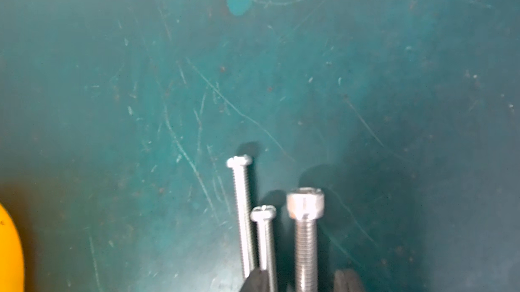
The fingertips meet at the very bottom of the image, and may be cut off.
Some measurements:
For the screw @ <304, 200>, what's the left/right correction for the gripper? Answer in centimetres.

Right 0.5 cm.

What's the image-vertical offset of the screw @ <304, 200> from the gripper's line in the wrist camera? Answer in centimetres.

Up 2.6 cm.

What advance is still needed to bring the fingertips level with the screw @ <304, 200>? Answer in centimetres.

1.3 cm.

